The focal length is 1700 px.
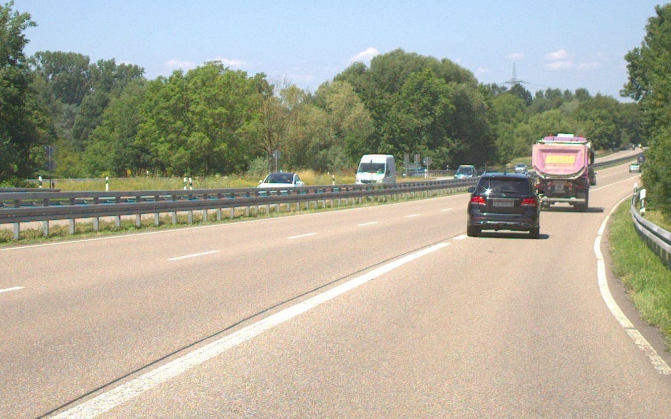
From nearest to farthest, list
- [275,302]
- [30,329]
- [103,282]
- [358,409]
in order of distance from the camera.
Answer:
1. [358,409]
2. [30,329]
3. [275,302]
4. [103,282]

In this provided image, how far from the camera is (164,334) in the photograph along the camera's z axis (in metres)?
15.2

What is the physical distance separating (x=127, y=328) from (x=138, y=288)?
5.21 meters

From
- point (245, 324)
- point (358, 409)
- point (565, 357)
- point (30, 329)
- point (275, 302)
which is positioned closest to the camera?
point (358, 409)

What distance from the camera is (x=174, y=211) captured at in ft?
161

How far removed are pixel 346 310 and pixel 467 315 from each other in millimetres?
1329

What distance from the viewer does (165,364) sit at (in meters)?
12.9

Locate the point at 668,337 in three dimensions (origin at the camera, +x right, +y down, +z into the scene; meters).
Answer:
(3.24, 1.24, 16.59)

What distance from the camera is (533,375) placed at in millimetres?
13044

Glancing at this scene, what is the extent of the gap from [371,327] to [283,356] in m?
3.00

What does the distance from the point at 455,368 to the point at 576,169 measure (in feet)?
213

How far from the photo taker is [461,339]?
626 inches

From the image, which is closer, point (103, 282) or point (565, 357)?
point (565, 357)

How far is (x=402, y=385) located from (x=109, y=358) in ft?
8.09

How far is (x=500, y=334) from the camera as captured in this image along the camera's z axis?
16.5m

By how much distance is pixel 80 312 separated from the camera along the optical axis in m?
17.4

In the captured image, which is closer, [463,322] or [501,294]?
[463,322]

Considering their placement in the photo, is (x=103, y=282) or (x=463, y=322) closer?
(x=463, y=322)

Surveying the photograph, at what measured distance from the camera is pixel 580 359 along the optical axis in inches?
566

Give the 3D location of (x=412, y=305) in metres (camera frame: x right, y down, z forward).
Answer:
(0.89, 1.10, 19.66)

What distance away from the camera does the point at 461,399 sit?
1149 cm

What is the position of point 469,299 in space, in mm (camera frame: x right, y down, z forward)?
(1625, 1091, 20738)

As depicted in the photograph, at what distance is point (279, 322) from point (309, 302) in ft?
8.81
